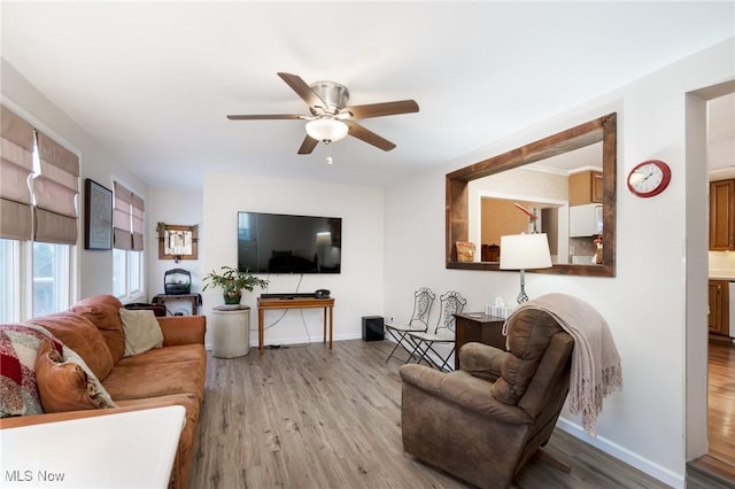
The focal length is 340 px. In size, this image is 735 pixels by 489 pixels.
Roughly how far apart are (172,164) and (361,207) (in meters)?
2.70

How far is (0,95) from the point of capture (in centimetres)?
199

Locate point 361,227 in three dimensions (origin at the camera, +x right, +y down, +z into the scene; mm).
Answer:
(-103, -272, 5504)

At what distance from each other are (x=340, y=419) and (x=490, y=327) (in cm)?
148

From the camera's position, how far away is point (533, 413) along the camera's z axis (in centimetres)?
165

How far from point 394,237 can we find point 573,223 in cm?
260

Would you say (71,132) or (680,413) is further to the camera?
(71,132)

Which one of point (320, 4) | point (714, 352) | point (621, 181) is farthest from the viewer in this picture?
point (714, 352)

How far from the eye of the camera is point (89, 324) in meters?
2.27

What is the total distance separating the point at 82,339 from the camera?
2059mm

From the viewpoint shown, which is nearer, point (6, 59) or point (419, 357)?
point (6, 59)

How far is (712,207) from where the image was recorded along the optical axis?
4.62 metres

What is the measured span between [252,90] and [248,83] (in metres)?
0.09

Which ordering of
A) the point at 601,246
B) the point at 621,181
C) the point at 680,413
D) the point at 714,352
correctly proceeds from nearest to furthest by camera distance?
1. the point at 680,413
2. the point at 621,181
3. the point at 601,246
4. the point at 714,352

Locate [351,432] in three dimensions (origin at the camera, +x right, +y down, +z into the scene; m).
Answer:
(-0.11, 1.39, 2.49)

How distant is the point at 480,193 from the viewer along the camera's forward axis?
13.9 feet

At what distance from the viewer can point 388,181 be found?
5.25 metres

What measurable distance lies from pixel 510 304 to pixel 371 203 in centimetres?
299

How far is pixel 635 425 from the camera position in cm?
214

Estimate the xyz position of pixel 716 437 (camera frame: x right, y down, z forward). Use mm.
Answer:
(2268, 1259, 2191)

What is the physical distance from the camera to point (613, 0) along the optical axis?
5.02 ft

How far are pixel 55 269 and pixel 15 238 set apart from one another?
2.70ft

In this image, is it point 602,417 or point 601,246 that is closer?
point 602,417
